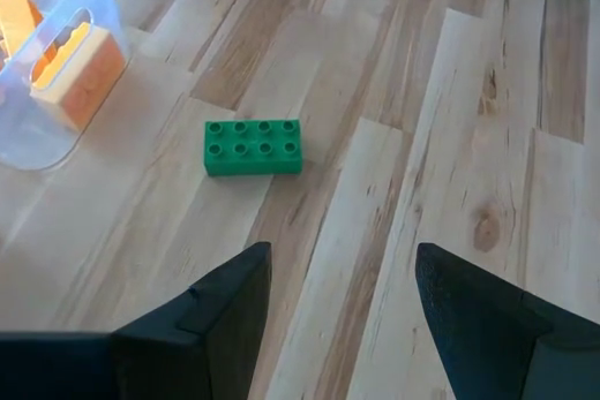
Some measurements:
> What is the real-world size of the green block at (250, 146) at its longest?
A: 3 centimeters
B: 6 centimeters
B: 6 centimeters
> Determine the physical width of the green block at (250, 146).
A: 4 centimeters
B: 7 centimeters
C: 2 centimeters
A: 4 centimeters
